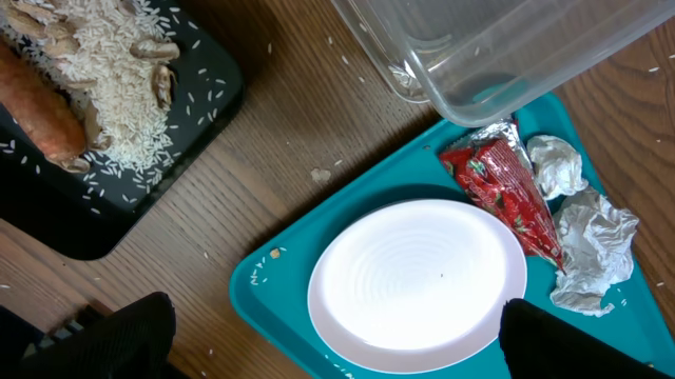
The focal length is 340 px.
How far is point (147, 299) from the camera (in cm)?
8.5
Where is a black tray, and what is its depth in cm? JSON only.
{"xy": [45, 208], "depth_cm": 24.8}
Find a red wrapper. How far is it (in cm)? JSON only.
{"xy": [483, 164], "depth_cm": 23.9}
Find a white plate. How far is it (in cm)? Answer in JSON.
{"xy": [420, 273], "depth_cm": 30.0}
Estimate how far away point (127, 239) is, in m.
0.282
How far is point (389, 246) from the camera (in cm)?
28.7
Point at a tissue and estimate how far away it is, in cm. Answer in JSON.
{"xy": [596, 226], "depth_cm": 25.0}
